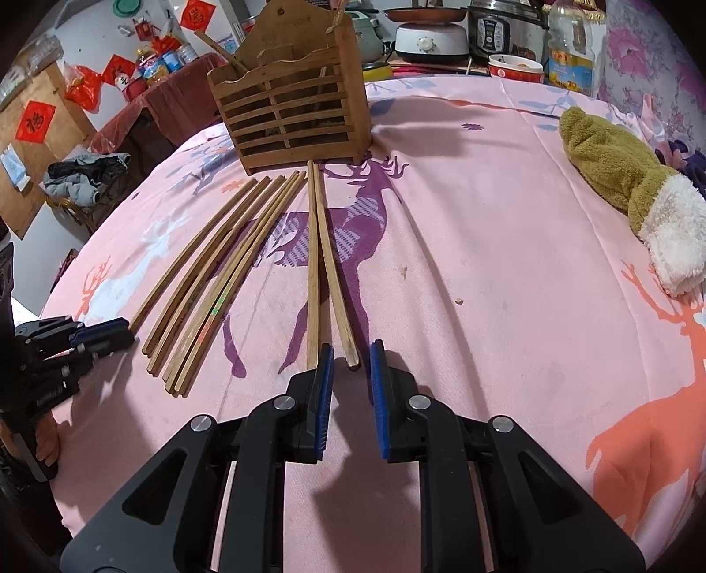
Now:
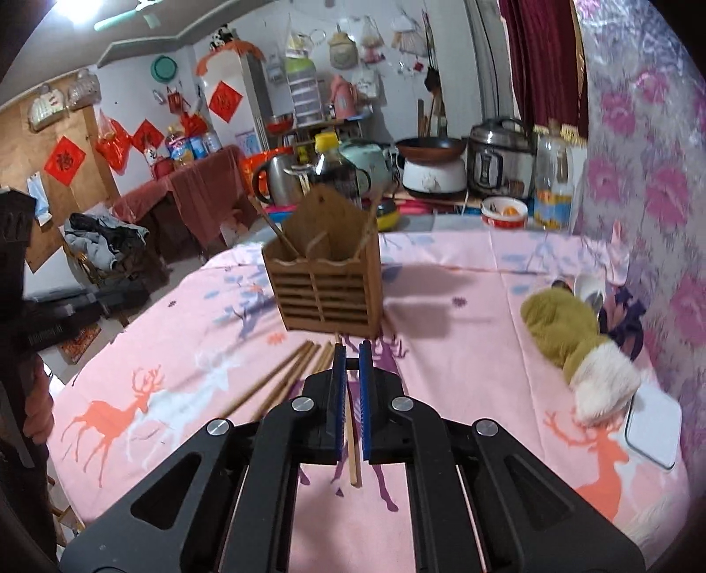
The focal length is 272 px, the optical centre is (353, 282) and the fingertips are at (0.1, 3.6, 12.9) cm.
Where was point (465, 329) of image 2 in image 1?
[486, 151]
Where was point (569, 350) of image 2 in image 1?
[636, 179]
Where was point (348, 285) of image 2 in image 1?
[317, 84]
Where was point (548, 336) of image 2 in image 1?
[604, 157]
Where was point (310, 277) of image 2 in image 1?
[266, 88]
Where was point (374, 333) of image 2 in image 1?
[359, 154]
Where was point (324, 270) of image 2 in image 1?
[282, 73]
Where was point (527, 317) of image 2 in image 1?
[569, 134]
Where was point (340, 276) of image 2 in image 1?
[305, 75]
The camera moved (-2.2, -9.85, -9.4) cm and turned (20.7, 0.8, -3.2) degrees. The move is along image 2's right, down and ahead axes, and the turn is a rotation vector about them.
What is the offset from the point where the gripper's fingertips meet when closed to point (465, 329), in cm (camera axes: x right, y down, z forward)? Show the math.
Match in image 1: (486, 151)
Lens distortion: too large to triangulate
Estimated depth: about 34.1 cm
Right of the camera: about 15.1 cm
Down from the camera: about 6.3 cm
From the fingertips = (right, down, depth) - fingertips = (15.1, 6.3, 34.1) - (0.1, 3.6, 12.9) = (15.0, 2.7, 21.2) cm
Would closing now pinch that exact spot? no
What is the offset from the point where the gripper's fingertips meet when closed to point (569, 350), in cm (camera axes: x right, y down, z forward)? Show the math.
Match in image 1: (636, 179)
Lens distortion: too large to triangulate
Estimated depth: about 22.3 cm
Right of the camera: about 24.0 cm
Down from the camera: about 7.6 cm
From the fingertips = (right, down, depth) - fingertips = (24.0, 7.6, 22.3) - (0.1, 3.6, 12.9) = (23.9, 4.0, 9.4) cm
Would closing now pinch that exact spot? no
